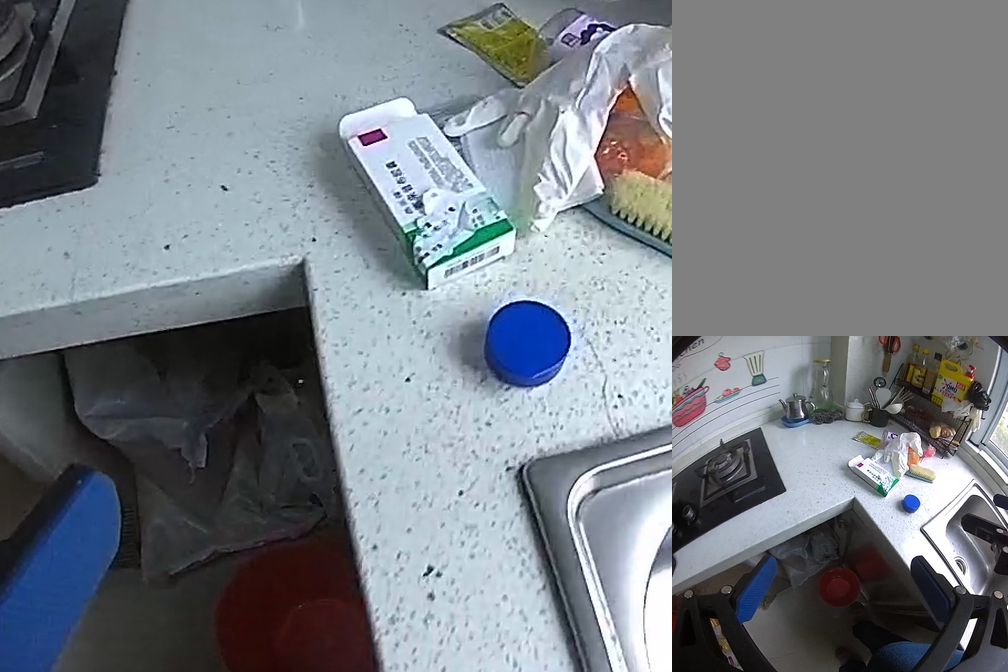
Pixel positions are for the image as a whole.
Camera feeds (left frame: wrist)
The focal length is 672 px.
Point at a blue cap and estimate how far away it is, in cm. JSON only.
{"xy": [526, 340], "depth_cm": 33.7}
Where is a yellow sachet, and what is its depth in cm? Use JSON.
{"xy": [496, 39], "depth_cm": 52.3}
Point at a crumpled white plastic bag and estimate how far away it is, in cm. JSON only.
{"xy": [585, 116], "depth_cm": 38.7}
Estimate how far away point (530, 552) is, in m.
0.288
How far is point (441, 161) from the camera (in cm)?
39.8
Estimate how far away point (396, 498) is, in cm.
30.6
